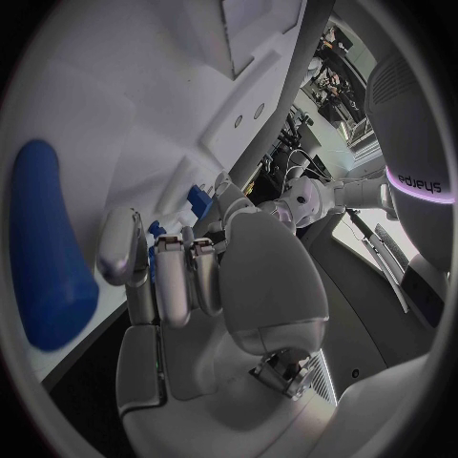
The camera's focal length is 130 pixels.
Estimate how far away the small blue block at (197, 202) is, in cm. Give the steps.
Physical size ≈ 2.1 cm
Opposite edges: (192, 208), (206, 193)
Apparent size = sqrt((206 - 192)^2 + (208 - 193)^2) = 21 px
Depth = focal length * physical size / apparent size = 130 * 2.1 / 21 = 13.0 cm
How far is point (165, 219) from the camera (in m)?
0.145
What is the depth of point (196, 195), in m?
0.136
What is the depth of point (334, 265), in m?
1.472
